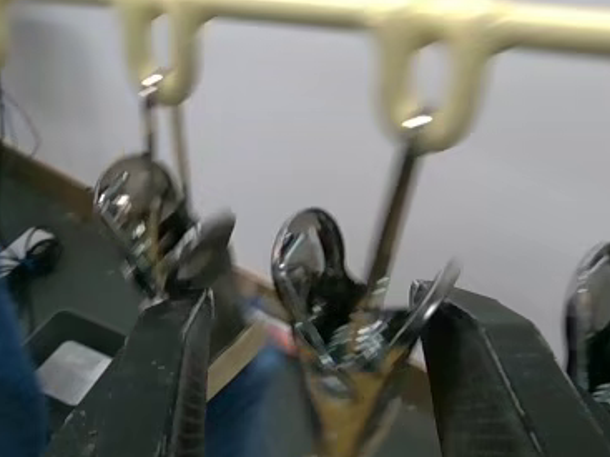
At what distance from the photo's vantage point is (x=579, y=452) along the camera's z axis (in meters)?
0.064

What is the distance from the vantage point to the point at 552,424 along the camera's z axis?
0.067 m

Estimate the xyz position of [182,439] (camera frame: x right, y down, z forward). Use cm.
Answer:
(-1.3, 2.2, 6.7)

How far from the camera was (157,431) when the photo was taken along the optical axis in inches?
2.52

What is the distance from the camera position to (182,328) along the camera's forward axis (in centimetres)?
8.1

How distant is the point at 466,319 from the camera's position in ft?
0.285

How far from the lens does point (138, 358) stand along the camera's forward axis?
0.075 m

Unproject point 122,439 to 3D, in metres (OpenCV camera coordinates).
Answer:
(-0.018, 0.021, 0.063)

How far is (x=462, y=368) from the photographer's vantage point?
3.40 inches

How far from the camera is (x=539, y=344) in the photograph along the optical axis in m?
0.079

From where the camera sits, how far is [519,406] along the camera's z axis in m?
0.070
